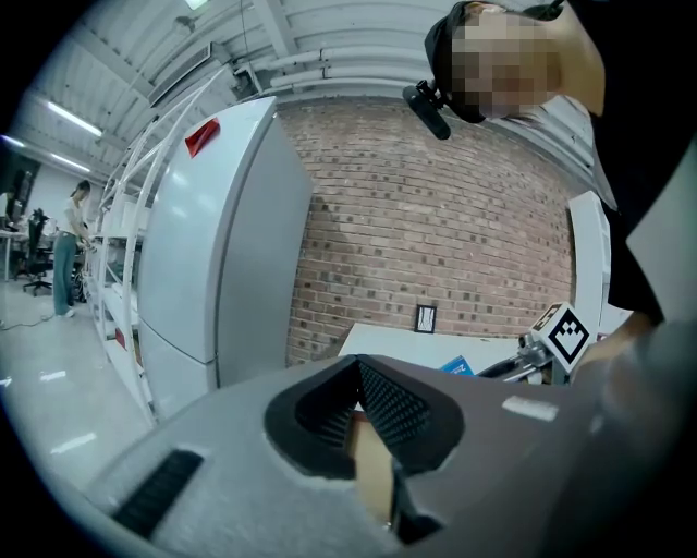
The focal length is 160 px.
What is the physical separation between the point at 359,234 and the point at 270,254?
0.497m

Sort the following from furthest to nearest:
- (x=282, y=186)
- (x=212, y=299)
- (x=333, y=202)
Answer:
1. (x=333, y=202)
2. (x=282, y=186)
3. (x=212, y=299)

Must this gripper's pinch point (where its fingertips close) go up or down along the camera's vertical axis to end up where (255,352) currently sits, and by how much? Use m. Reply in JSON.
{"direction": "down", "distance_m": 0.245}

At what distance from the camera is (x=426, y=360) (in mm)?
486

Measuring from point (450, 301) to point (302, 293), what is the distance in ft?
2.766

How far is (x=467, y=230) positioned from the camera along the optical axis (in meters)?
0.836

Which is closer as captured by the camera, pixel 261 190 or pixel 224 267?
pixel 224 267

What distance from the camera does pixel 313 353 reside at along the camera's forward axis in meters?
0.890

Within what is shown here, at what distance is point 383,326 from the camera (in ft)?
2.828

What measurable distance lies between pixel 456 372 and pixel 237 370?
0.632 m

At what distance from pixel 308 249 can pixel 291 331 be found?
501mm

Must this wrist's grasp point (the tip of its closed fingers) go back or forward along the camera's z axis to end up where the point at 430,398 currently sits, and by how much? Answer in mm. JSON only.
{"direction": "back", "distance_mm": 60}

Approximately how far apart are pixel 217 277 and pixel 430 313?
92.3 centimetres

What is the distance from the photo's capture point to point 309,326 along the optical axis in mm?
901

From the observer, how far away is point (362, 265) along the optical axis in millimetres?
891

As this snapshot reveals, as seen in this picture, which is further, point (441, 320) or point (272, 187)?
point (441, 320)

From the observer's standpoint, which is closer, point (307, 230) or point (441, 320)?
point (441, 320)

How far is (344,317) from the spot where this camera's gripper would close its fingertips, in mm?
797

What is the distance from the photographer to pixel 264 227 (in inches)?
20.65

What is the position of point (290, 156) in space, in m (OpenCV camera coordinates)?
(-0.255, -0.500, 0.566)

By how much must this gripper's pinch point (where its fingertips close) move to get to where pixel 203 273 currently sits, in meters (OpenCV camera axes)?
(-0.375, -0.062, 0.212)

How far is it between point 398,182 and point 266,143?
75.0 centimetres

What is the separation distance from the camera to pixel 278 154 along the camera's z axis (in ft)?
1.606

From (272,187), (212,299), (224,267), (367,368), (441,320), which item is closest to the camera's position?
(367,368)

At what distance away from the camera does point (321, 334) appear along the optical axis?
0.892m

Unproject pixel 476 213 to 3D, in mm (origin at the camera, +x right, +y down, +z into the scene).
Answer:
(775, -395, 833)

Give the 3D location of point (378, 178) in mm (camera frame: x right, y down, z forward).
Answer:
(164, -603, 905)
